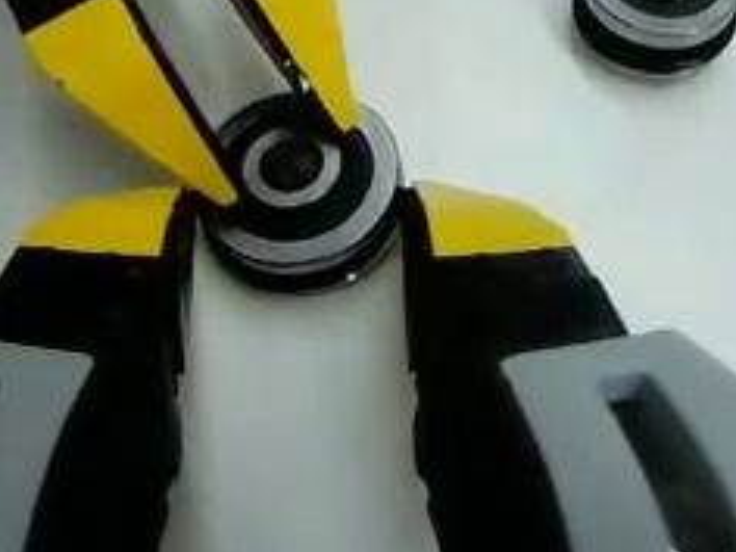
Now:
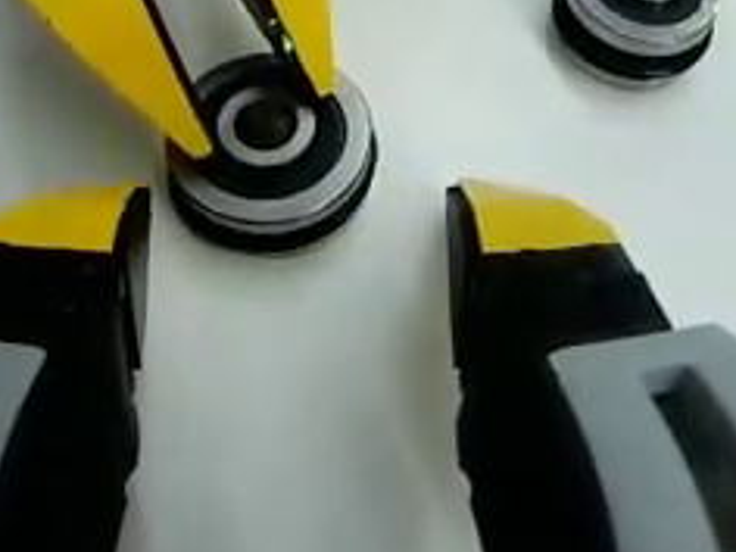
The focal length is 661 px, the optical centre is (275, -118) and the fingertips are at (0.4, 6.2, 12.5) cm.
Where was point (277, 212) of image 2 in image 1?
[309, 252]
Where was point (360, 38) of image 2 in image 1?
[377, 67]
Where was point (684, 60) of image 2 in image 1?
[711, 49]
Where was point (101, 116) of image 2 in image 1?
[127, 172]
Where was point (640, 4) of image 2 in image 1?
out of view
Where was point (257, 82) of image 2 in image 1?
[279, 123]
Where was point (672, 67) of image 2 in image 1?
[699, 56]
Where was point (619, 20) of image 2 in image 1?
[639, 15]
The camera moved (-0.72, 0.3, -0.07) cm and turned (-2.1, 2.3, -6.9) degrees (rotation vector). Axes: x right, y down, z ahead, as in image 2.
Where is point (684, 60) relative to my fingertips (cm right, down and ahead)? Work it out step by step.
In image 1: (711, 49)
Lens distortion: large, but it has little effect on this depth
Corrected for the turn = (711, 49) rotated by (2.1, -2.3, 6.9) degrees = (649, 67)
Shift in x = 649 - 684 = -35 px
Pixels from centre = 649 - 275 = 374 px
Depth = (focal length * move right - pixels from centre * move ahead) / shift = (661 * (-0.72) - 374 * (-0.07)) / (-35) = (-475.92 - (-26.18)) / (-35) = -449.74 / (-35) = 12.8 cm
Right of the camera ≈ 9.5 cm
Down from the camera ≈ 4.2 cm
Offset = (right, down, depth) - fingertips = (9.5, 4.2, 12.8) - (0.4, 6.2, 12.5) = (9.1, -2.0, 0.3) cm
Between the fingers? no
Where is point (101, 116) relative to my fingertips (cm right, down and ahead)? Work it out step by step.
In image 1: (127, 172)
Lens distortion: too large to triangulate
Depth by eye ≈ 15.0 cm
Right of the camera ≈ -4.2 cm
Down from the camera ≈ 5.7 cm
Offset = (right, down, depth) - fingertips = (-4.2, 5.7, 15.0) - (0.4, 6.2, 12.5) = (-4.6, -0.5, 2.5) cm
Between the fingers? no
